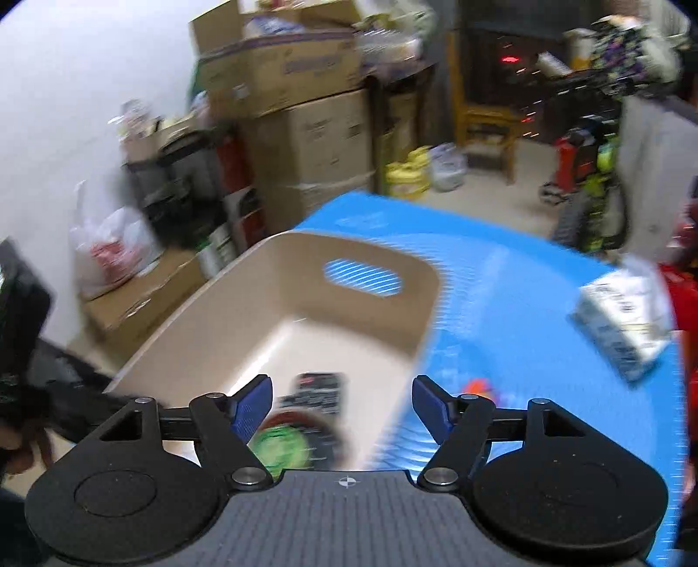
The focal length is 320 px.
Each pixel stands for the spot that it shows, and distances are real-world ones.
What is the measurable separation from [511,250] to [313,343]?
35.9 centimetres

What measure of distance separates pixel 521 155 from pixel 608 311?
2464 mm

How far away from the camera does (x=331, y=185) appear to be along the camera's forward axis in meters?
1.09

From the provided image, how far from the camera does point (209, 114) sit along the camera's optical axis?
2.893ft

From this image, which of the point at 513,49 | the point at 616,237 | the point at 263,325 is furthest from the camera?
the point at 513,49

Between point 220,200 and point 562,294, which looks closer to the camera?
point 562,294

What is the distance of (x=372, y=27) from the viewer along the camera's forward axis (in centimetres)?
131.3

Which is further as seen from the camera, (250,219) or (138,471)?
(250,219)

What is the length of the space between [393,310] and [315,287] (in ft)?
0.32

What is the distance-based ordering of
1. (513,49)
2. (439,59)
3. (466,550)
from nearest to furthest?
1. (466,550)
2. (439,59)
3. (513,49)

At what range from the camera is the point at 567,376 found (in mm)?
313

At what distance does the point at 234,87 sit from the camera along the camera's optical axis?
0.74m

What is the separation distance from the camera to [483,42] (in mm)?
1982

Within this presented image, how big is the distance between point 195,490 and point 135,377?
24.2cm

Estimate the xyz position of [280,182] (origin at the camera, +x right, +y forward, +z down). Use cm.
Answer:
(-23.0, 103.8, -42.1)

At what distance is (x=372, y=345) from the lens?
377 mm

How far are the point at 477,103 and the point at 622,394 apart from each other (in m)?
3.06

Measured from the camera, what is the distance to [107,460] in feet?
0.17

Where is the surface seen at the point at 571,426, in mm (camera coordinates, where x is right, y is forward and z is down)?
(62, 70, 33)

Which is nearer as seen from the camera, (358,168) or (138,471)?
(138,471)

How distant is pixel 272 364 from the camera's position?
1.218ft

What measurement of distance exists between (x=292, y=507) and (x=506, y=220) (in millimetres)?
1656

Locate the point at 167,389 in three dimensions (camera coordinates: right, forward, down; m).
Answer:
(-0.171, 0.269, 0.078)
